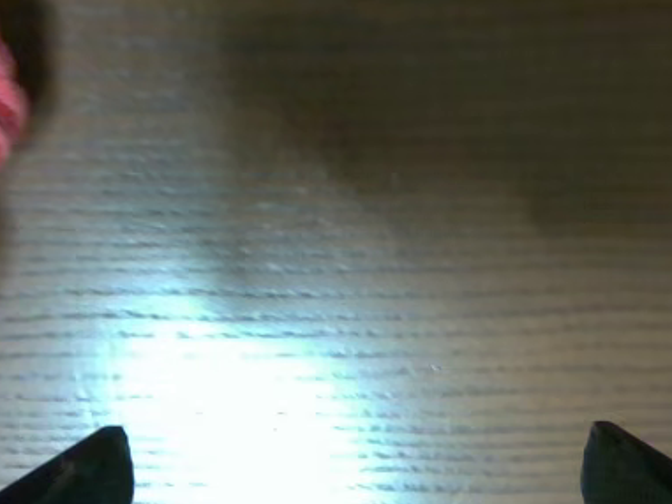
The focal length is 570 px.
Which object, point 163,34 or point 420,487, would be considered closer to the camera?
point 163,34

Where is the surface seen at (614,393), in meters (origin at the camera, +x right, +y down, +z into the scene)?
(0.073, 0.037, 0.146)

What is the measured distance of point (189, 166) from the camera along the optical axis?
0.430ft

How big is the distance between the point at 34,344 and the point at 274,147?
2.98 inches

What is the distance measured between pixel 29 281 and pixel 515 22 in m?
0.126

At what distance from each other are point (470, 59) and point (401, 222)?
0.040 meters

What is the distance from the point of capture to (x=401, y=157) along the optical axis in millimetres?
132

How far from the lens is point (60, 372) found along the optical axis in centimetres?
14.2

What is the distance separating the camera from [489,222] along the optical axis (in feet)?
0.443

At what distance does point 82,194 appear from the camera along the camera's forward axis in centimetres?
13.2

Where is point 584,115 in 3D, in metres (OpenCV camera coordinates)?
(0.057, -0.032, 0.130)

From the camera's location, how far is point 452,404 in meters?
0.145

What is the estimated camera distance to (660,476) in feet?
0.235

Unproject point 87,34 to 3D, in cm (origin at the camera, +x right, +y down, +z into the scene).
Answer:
(-5.3, -4.7, 12.4)

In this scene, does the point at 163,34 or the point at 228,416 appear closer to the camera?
the point at 163,34

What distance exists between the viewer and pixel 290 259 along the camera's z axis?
0.447 feet

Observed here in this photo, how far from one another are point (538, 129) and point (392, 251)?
0.044m

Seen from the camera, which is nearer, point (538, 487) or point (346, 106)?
point (346, 106)

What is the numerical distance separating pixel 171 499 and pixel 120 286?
59 millimetres

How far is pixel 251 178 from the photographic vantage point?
0.132 meters

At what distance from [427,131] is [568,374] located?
7.2 cm
